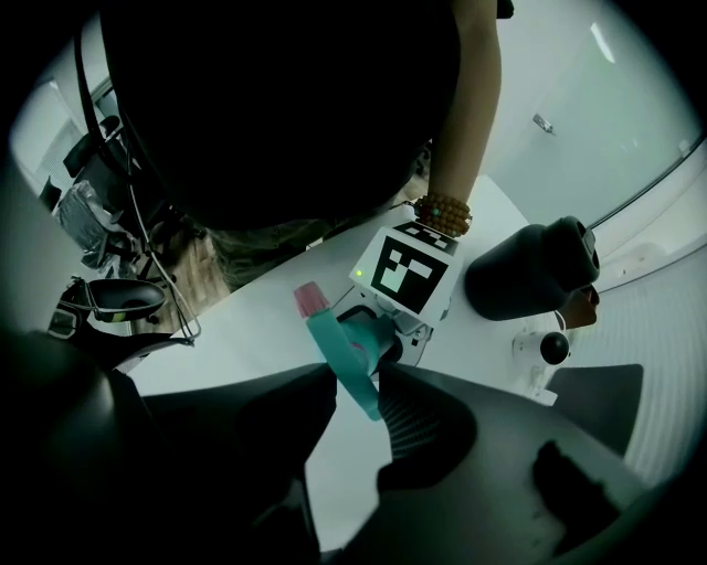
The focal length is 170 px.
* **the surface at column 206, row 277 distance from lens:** 916 millimetres.
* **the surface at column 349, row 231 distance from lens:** 316 millimetres.
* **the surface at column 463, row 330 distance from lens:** 272 millimetres.
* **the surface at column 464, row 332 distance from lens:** 271 millimetres.
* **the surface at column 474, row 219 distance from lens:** 362 millimetres.
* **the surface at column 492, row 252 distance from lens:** 242 millimetres.
